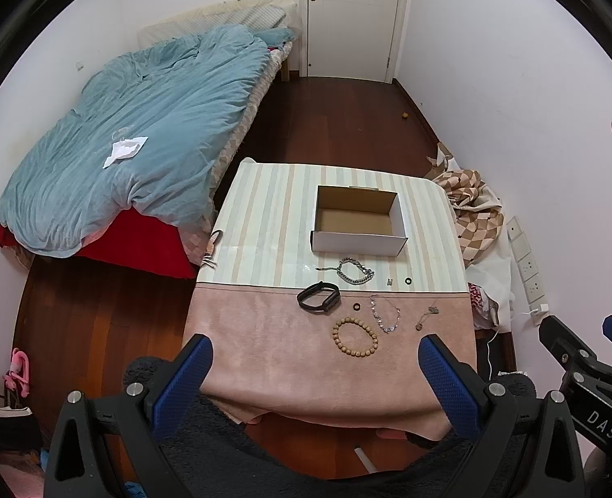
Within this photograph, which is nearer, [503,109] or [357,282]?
[357,282]

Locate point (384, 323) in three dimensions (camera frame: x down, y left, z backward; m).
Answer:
(0.135, -0.144, -0.428)

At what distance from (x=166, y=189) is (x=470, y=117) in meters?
1.403

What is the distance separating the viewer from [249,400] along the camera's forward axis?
0.358 m

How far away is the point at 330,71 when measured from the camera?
6.719 ft

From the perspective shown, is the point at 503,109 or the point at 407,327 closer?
the point at 407,327

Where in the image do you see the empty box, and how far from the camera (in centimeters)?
(359, 241), 46.5 centimeters

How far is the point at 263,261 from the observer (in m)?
0.498

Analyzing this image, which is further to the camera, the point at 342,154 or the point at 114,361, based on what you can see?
the point at 342,154

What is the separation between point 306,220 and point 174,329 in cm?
69.3

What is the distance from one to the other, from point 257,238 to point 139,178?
30.7 cm

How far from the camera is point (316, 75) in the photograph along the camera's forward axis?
2100mm

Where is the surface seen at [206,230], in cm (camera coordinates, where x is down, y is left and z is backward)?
(-4.9, 26.2, -62.6)

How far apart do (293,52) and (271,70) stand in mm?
1099

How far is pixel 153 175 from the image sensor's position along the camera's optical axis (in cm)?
46.3

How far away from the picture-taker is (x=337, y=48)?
1.801 metres

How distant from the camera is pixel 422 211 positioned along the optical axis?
569 mm

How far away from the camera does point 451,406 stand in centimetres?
7.0

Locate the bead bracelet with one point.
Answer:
(355, 337)
